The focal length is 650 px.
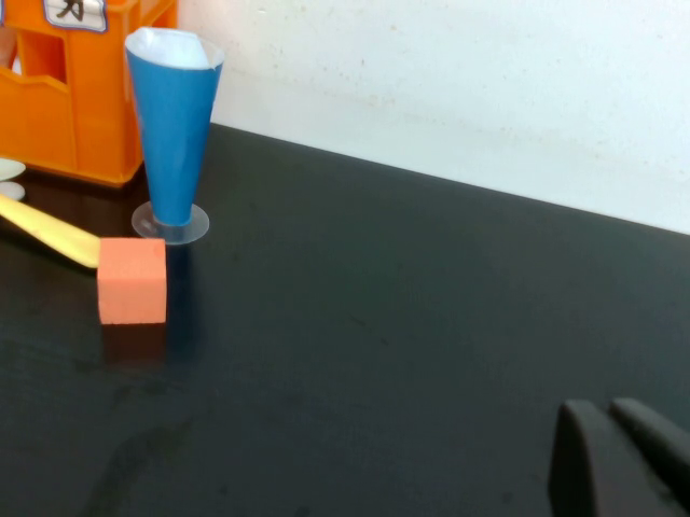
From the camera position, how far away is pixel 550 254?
0.538 m

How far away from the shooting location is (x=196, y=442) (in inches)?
12.94

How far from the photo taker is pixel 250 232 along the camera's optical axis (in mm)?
471

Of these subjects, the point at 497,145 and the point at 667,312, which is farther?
the point at 497,145

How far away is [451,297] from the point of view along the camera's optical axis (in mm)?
464

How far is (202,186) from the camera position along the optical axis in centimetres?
50.2

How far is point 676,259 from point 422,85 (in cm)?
27.1

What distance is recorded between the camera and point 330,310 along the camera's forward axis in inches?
16.71

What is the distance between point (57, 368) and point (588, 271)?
39.6 centimetres

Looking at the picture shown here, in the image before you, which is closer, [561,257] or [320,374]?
[320,374]

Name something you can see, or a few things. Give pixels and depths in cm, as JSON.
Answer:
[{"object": "holder", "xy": [76, 108], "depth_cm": 43.5}]

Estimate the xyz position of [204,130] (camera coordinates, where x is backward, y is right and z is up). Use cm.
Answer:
(-41.2, -8.7, 8.9)

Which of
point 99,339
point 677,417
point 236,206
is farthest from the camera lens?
point 236,206

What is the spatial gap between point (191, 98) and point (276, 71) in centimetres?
18.3

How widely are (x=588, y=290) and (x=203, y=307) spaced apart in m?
0.296

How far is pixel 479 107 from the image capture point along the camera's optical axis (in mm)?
557

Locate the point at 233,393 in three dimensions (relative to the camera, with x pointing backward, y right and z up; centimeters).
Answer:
(-35.6, -6.0, -6.6)

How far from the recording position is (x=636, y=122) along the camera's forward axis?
1.820ft
